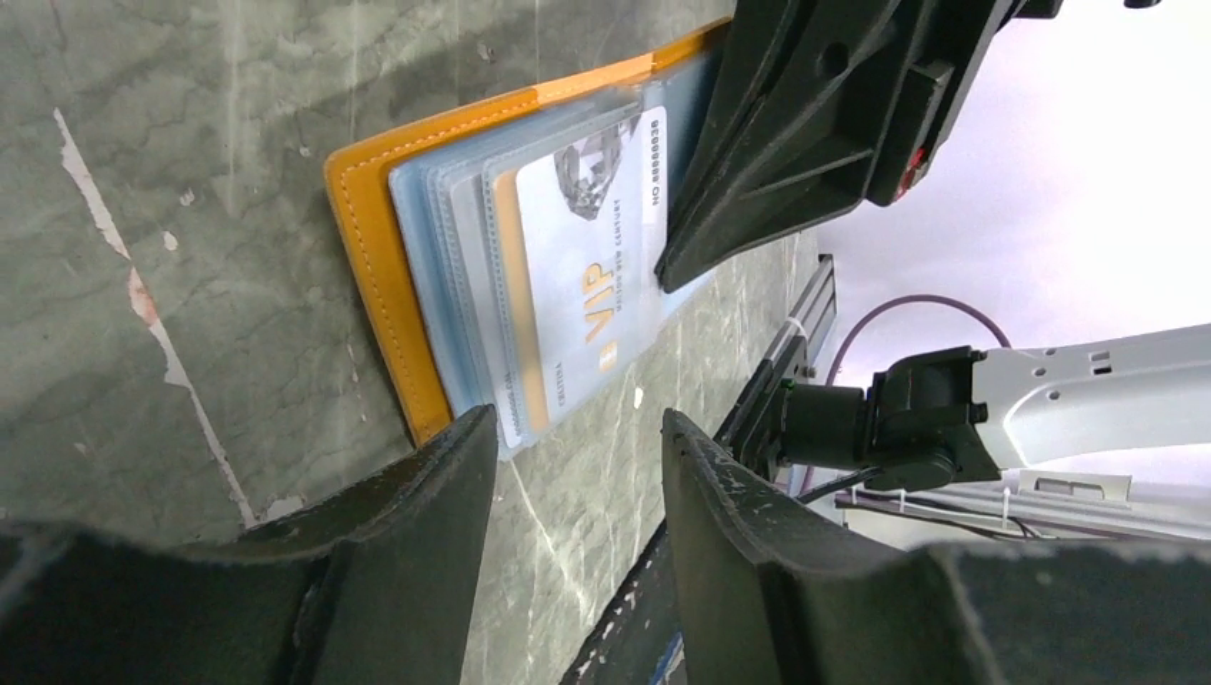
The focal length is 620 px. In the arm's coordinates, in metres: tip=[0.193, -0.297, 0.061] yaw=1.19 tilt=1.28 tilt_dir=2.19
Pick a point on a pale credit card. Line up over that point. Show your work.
Pale credit card: pixel (590, 189)
Spot straight below the gripper: (426, 410)
Offset right in the image ≈ 0.007 m
Offset up in the image ≈ 0.059 m
Image right, in the arm's axes = (cos(yaw), sin(yaw)) = (cos(1.19), sin(1.19)) = (0.372, 0.928)
Image up, in the arm's axes = (-sin(yaw), cos(yaw)) = (-0.928, 0.372)
Move = offset right × image right + offset up × image up = 0.007 × (0.372, 0.928) + 0.059 × (-0.928, 0.372) = (-0.052, 0.028) m
New position = tip + move = (0.193, -0.297) + (-0.052, 0.028) = (0.141, -0.269) m
Distance to move = √((-0.052)² + 0.028²) = 0.059 m
Lined up already (within 0.02 m)? 0.059 ≥ 0.02, so no
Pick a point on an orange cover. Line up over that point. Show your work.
Orange cover: pixel (359, 164)
Spot straight below the gripper: (426, 410)
Offset right in the image ≈ -0.044 m
Offset up in the image ≈ 0.053 m
Image right, in the arm's axes = (cos(yaw), sin(yaw)) = (cos(1.19), sin(1.19)) = (0.372, 0.928)
Image up, in the arm's axes = (-sin(yaw), cos(yaw)) = (-0.928, 0.372)
Move = offset right × image right + offset up × image up = -0.044 × (0.372, 0.928) + 0.053 × (-0.928, 0.372) = (-0.066, -0.021) m
New position = tip + move = (0.193, -0.297) + (-0.066, -0.021) = (0.127, -0.318) m
Distance to move = √((-0.066)² + (-0.021)²) = 0.069 m
Lined up already (within 0.02 m)? 0.069 ≥ 0.02, so no
